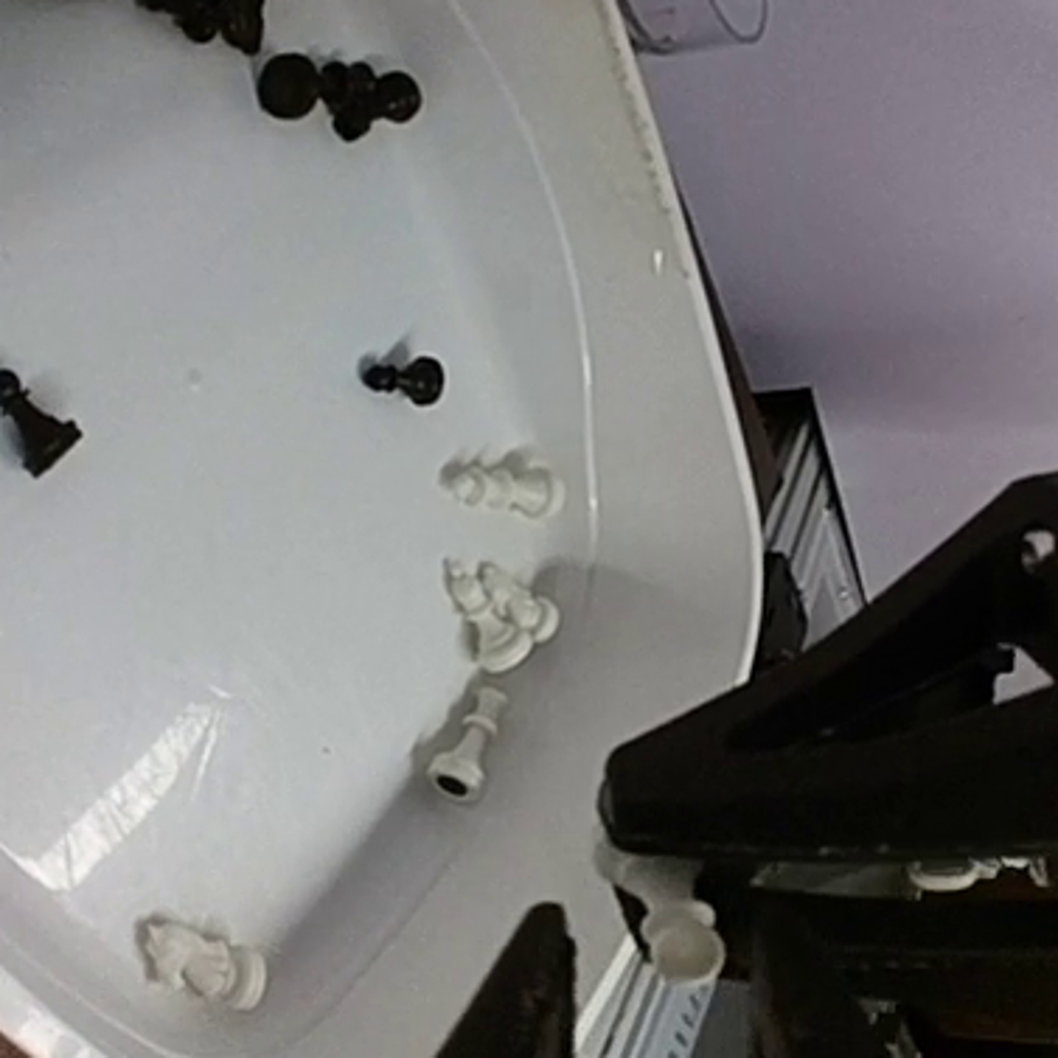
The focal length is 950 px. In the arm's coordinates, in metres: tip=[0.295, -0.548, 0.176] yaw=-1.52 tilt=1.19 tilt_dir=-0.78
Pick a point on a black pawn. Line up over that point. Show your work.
Black pawn: at (49, 436)
Where the gripper would land: (20, 780)
Offset right in the image ≈ -0.006 m (measured parallel to the ground, though from here the point appears right of the landing spot)
Offset up in the image ≈ 0.075 m
Image right, in the arm's axes = (cos(yaw), sin(yaw)) = (cos(-1.52), sin(-1.52)) = (0.051, -0.999)
Image up, in the arm's axes = (-sin(yaw), cos(yaw)) = (0.999, 0.051)
Move = offset right × image right + offset up × image up = -0.006 × (0.051, -0.999) + 0.075 × (0.999, 0.051) = (0.075, 0.010) m
Target = tip + move = (0.295, -0.548) + (0.075, 0.010) = (0.370, -0.538) m
Length of the move = √(0.075² + 0.010²) = 0.076 m
Lined up before moving (within 0.02 m)? 0.076 ≥ 0.02, so no
